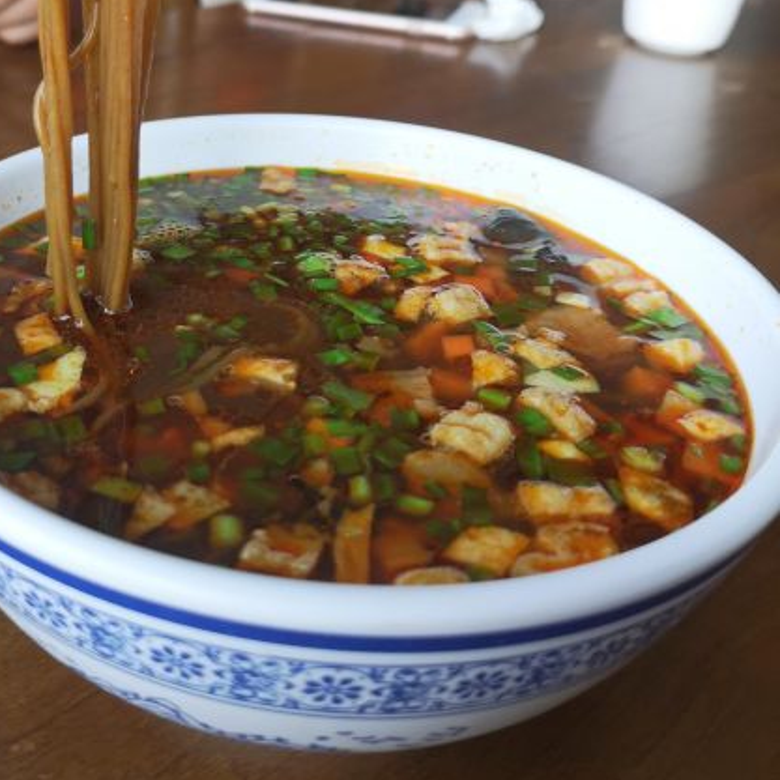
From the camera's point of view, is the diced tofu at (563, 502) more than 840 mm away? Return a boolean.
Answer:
false
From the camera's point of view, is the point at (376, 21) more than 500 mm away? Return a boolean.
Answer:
true
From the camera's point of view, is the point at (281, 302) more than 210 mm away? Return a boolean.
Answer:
true
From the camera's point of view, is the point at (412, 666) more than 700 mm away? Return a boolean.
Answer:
false
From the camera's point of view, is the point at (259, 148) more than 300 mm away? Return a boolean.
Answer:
true
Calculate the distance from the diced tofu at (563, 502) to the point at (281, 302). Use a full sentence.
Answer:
The estimated distance from the point at (281, 302) to the diced tofu at (563, 502) is 10.9 cm.
